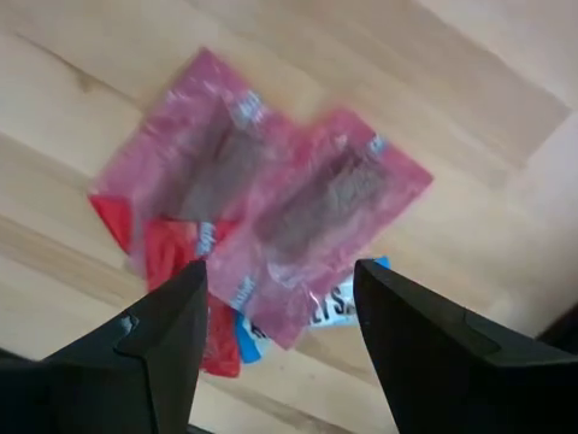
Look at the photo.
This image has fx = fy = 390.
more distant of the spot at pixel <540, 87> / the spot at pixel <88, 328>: The spot at pixel <88, 328>.
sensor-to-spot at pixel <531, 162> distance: 186 mm.
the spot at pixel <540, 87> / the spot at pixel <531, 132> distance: 19 mm.
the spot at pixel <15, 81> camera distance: 167 mm.
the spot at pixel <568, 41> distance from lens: 163 mm.
